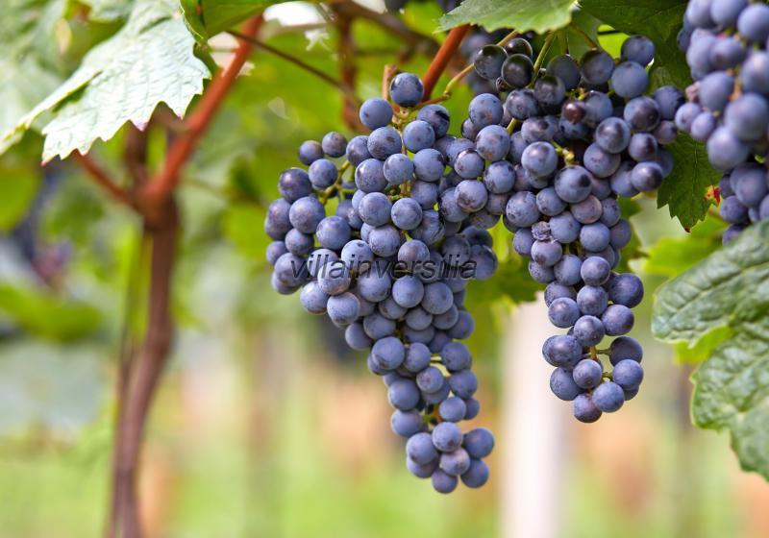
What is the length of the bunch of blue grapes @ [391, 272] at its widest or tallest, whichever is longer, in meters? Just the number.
0.157
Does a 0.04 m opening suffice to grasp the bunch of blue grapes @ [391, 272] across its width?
no
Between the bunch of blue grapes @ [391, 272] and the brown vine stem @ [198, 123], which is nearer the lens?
bunch of blue grapes
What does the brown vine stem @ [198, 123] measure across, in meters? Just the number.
0.011
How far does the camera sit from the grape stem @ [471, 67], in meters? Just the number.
0.484
